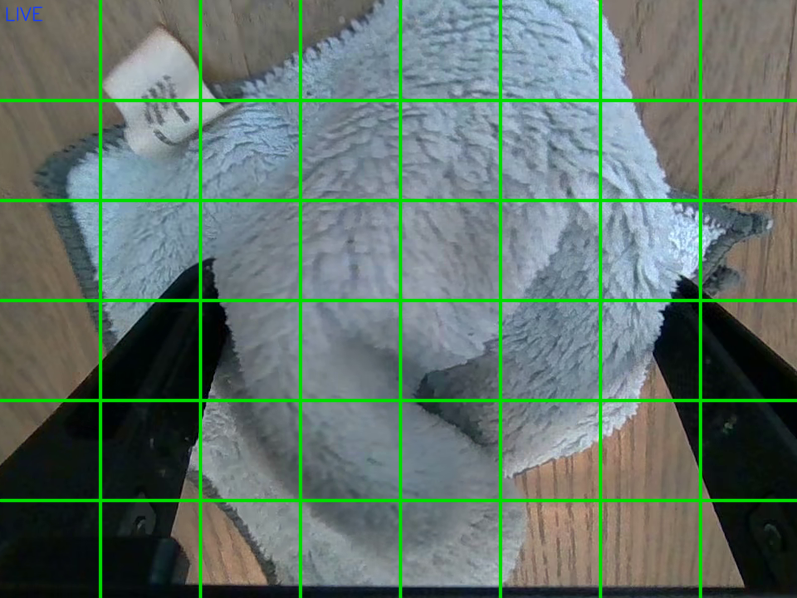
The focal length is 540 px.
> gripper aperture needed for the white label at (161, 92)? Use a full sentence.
The true width of the white label at (161, 92) is 2.0 centimetres.
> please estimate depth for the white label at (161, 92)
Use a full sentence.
The white label at (161, 92) lies at roughly 11.3 centimetres from the camera.
